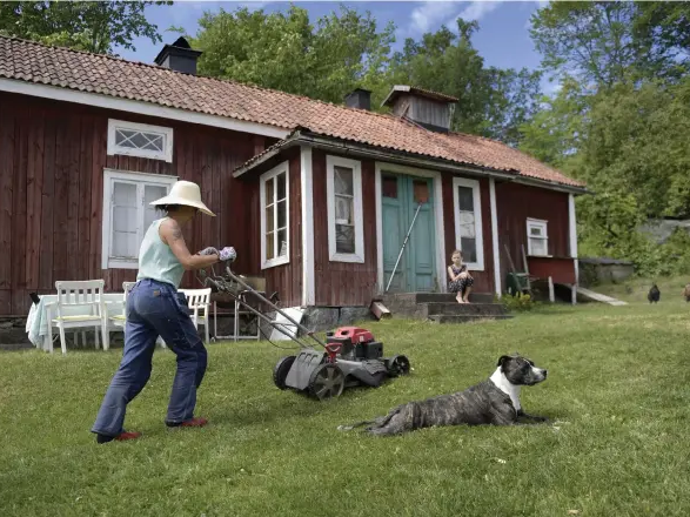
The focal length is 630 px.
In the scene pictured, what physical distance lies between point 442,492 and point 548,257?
46.0 feet

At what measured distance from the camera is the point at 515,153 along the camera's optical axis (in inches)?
754

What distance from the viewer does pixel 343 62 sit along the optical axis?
31692 millimetres

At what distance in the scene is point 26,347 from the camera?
1012 cm

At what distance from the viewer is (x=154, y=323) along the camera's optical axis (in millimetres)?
4629

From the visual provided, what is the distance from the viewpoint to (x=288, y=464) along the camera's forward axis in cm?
388

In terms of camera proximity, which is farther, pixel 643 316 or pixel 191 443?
pixel 643 316

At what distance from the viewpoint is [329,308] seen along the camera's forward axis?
1126 cm

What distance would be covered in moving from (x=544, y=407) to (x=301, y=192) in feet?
22.9

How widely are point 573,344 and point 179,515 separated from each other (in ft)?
19.4

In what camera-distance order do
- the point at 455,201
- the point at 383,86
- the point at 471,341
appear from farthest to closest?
1. the point at 383,86
2. the point at 455,201
3. the point at 471,341

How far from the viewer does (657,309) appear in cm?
1240

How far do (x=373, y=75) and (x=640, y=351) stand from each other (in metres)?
26.2

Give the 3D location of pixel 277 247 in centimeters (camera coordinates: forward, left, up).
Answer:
(1197, 127, 21)

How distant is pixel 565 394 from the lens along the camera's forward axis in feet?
17.8

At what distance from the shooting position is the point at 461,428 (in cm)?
454

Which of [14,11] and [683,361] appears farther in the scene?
[14,11]

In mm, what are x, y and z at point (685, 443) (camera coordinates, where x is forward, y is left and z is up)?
(3762, -1985, -1079)

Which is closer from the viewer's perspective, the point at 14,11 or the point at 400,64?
the point at 14,11

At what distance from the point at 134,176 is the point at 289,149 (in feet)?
9.64

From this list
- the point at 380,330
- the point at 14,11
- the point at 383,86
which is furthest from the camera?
the point at 383,86

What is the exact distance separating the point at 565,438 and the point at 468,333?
205 inches

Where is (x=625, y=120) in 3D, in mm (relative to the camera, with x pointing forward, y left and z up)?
(27718, -12091, 5953)
